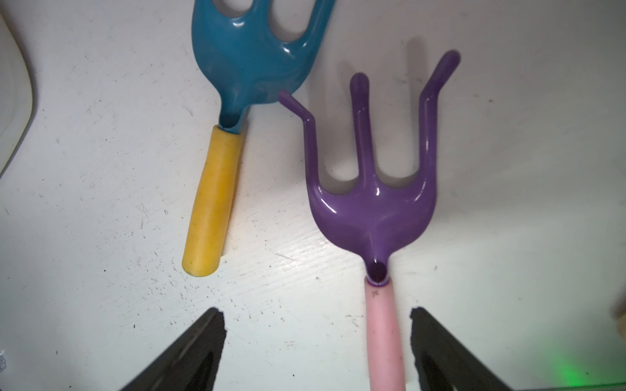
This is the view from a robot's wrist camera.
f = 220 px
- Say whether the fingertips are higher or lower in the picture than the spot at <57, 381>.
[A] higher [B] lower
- A
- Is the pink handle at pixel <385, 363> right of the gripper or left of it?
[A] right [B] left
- A
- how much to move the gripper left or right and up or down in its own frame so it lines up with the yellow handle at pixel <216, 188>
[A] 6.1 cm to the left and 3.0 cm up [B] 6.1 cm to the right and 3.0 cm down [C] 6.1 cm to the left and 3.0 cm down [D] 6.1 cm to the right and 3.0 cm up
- A
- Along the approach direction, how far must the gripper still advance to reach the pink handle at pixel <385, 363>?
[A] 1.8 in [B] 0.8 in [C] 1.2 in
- B
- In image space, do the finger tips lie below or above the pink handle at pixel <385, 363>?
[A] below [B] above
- B
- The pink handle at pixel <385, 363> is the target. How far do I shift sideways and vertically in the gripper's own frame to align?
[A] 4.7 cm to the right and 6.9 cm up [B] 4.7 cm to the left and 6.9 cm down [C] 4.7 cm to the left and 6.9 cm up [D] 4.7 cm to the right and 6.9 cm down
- D
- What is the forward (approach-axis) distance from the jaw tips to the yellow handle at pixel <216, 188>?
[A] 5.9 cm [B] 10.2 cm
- A
